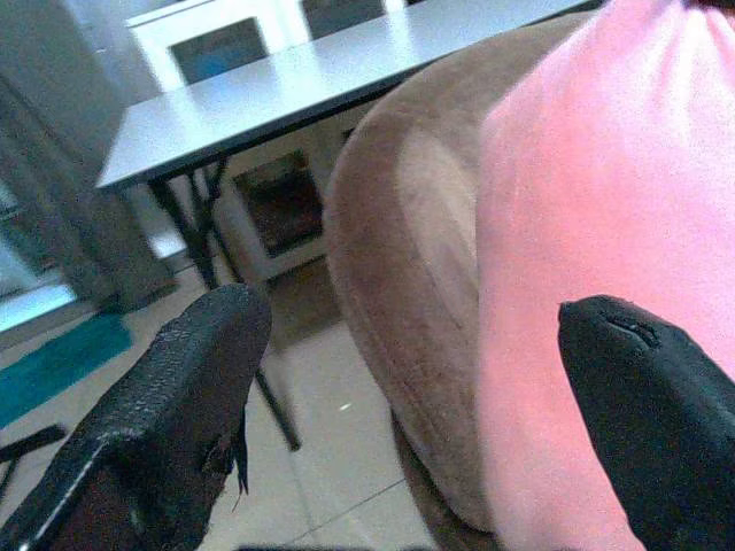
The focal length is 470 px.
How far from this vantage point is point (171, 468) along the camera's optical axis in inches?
2.45

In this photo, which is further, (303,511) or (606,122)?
(303,511)

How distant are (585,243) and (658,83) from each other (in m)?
0.107

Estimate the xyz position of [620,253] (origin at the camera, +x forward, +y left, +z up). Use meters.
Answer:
(0.241, -0.129, 0.011)

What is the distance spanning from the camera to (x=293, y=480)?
1.074 metres

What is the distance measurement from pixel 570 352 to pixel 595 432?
16mm

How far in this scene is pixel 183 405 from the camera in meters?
0.064

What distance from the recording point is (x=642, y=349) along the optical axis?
0.076 meters

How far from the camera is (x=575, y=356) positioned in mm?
96

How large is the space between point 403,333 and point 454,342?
1.39 inches

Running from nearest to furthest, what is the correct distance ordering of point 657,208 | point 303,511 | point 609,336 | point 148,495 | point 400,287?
1. point 148,495
2. point 609,336
3. point 657,208
4. point 400,287
5. point 303,511

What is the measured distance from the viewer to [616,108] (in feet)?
0.880

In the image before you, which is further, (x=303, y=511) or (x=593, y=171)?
(x=303, y=511)

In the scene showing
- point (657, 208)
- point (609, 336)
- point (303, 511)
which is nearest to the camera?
point (609, 336)

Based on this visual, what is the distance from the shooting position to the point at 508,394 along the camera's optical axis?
0.246 m

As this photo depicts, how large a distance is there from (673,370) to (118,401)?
0.079 m

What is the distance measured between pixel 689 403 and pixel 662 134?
0.786ft

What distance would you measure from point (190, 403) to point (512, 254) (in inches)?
9.37

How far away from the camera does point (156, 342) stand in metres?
0.073

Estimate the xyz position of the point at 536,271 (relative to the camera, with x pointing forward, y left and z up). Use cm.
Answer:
(26.0, -9.2, 0.2)

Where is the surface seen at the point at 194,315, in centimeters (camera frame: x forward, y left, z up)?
(8.1, 3.0, -0.7)

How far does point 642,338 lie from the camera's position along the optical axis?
7.7 centimetres

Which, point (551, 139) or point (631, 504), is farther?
point (551, 139)
